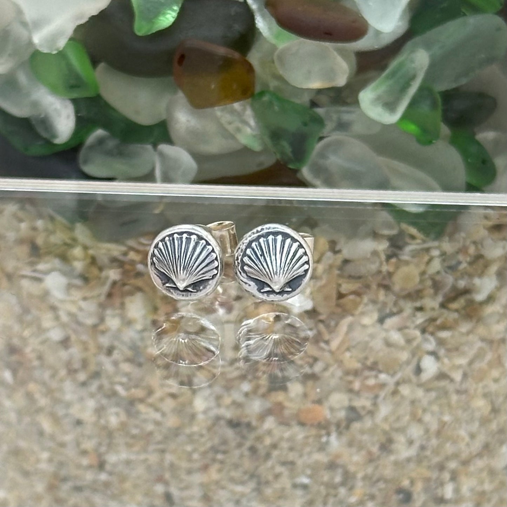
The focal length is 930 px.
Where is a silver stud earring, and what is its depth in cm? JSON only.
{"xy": [191, 259], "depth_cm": 9.3}
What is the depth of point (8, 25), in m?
0.091
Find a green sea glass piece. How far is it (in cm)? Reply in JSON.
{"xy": [119, 123], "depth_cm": 9.8}
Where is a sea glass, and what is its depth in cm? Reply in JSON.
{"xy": [287, 127], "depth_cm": 9.5}
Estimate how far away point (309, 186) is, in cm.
10.3
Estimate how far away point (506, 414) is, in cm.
9.9
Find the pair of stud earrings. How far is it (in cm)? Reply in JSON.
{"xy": [218, 242], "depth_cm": 9.8}
